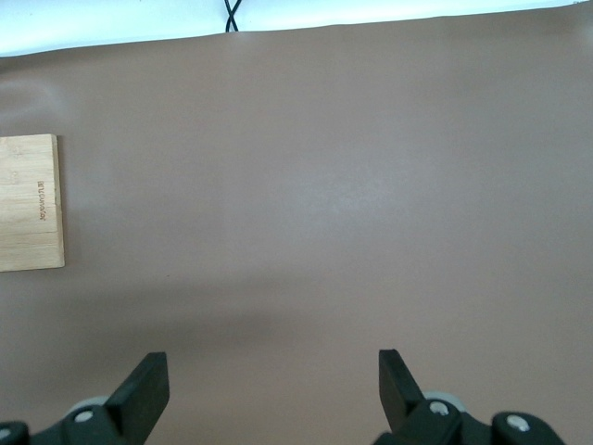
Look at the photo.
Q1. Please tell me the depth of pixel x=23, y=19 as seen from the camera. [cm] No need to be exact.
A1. ~65 cm

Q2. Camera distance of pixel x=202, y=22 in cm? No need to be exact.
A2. ~64 cm

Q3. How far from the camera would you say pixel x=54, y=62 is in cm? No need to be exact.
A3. ~65 cm

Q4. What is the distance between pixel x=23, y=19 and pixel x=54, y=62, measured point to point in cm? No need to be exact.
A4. ~9 cm

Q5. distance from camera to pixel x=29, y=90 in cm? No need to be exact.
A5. ~64 cm

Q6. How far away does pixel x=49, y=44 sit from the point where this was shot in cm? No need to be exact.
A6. ~65 cm

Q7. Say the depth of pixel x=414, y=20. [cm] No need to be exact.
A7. ~64 cm

